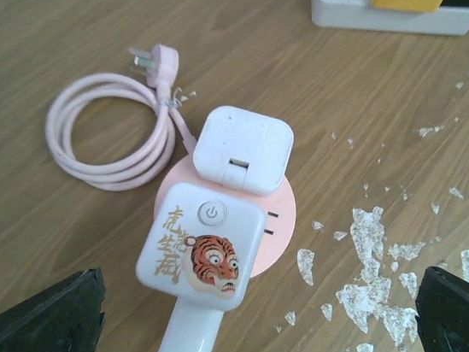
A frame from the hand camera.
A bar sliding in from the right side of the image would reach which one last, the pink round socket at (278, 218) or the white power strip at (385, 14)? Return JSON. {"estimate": "the pink round socket"}
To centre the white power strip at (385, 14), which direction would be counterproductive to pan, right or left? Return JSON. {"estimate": "left"}
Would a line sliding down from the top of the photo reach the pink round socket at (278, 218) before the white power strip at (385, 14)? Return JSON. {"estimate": "no"}
